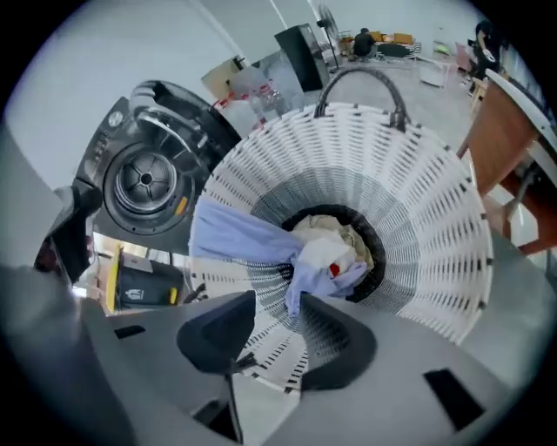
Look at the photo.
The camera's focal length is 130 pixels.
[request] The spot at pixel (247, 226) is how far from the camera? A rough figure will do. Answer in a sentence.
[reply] From the look of it, the spot at pixel (247, 226) is 32 centimetres from the camera.
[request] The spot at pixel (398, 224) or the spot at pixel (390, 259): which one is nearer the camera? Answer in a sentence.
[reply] Between the spot at pixel (398, 224) and the spot at pixel (390, 259), the one closer to the camera is the spot at pixel (398, 224).
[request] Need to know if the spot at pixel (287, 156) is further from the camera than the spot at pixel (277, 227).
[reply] No
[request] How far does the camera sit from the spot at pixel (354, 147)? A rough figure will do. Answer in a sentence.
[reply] The spot at pixel (354, 147) sits 18 centimetres from the camera.
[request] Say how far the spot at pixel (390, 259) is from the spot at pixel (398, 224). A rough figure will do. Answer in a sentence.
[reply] The spot at pixel (390, 259) and the spot at pixel (398, 224) are 10 centimetres apart.
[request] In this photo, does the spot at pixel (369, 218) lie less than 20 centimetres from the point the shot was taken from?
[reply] No
